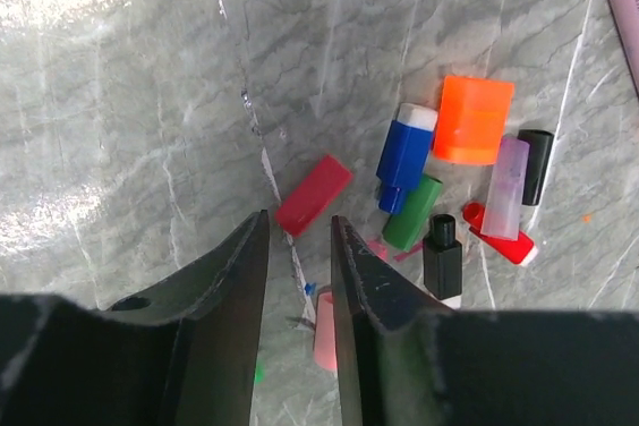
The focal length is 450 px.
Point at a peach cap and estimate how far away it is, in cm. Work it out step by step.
Location: (474, 103)
Endpoints: (466, 163), (479, 78)
Size in the image = √((479 - 466)² + (163 - 78)²) = 86 px
Physical size ≈ 3.1 cm
Distance = focal length × physical size / size in the image = 450 × 3.1 / 86 = 16.2 cm
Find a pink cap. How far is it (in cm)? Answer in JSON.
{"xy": [325, 356], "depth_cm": 17.9}
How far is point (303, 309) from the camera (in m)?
0.179
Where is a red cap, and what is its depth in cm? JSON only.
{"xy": [521, 250], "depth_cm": 18.5}
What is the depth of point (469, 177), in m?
0.182
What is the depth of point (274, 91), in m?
0.150
